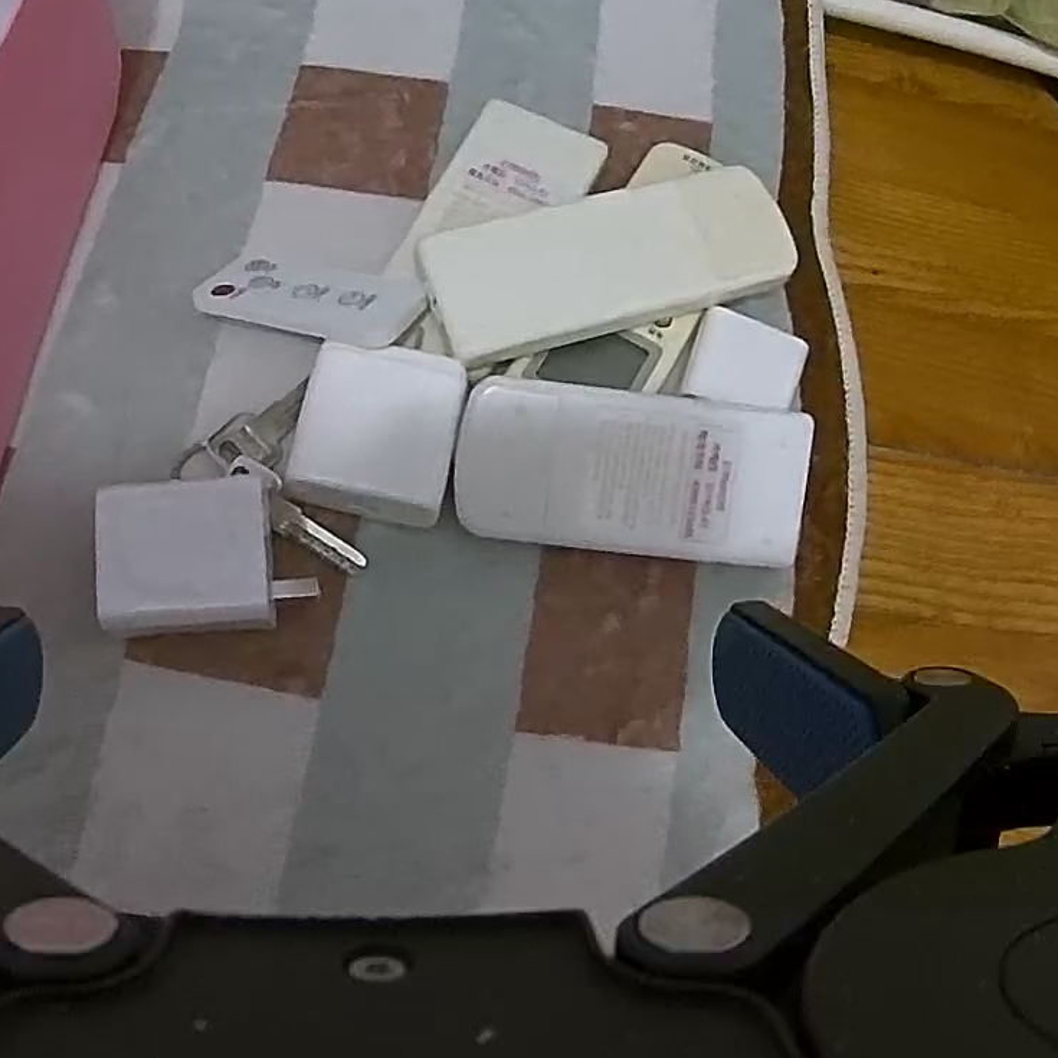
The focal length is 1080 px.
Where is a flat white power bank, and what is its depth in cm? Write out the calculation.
Location: (635, 474)
Edges: (453, 453), (804, 491)
Apparent size = sqrt((804 - 453)^2 + (491 - 453)^2) = 353 px
Physical size ≈ 12.2 cm
Depth = focal length * physical size / apparent size = 1080 * 12.2 / 353 = 37.3 cm
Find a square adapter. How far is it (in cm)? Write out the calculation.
Location: (369, 435)
Edges: (356, 513), (395, 349)
Apparent size = sqrt((395 - 356)^2 + (513 - 349)^2) = 169 px
Physical size ≈ 5.7 cm
Depth = focal length * physical size / apparent size = 1080 * 5.7 / 169 = 36.4 cm
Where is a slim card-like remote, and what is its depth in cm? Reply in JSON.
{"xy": [311, 298], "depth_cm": 38.7}
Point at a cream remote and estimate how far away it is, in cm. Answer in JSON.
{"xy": [606, 262], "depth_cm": 38.0}
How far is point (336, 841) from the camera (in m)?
0.318
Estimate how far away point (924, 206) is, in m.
0.440
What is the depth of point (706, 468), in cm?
34.9
